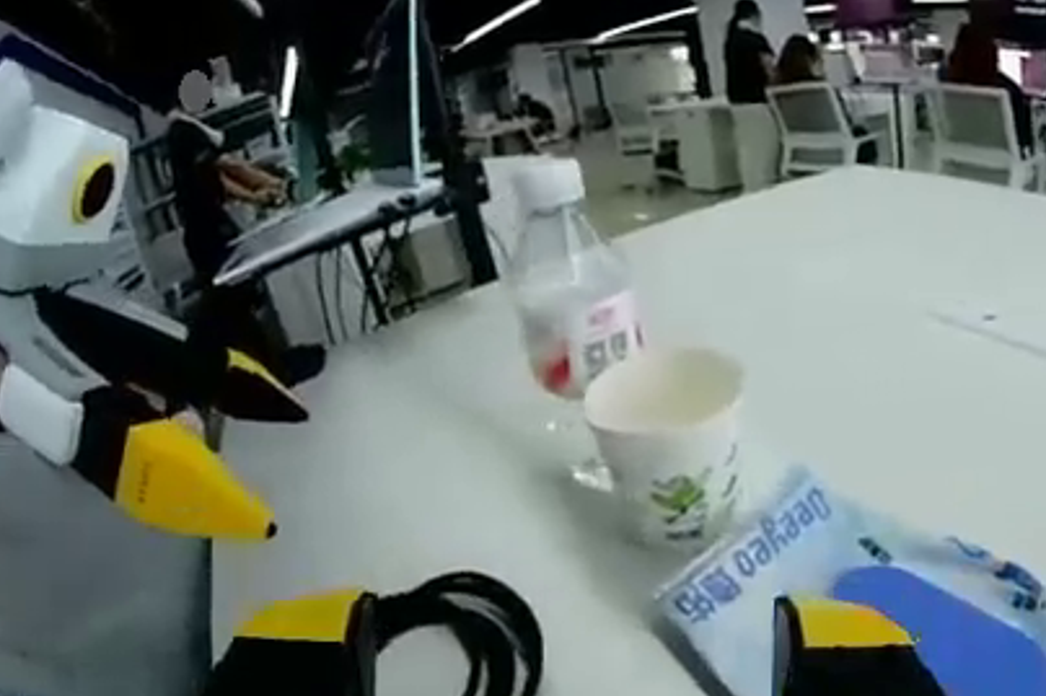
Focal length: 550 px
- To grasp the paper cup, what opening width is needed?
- 0.057 m
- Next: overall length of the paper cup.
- 0.092 m
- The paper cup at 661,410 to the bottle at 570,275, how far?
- 0.075 m
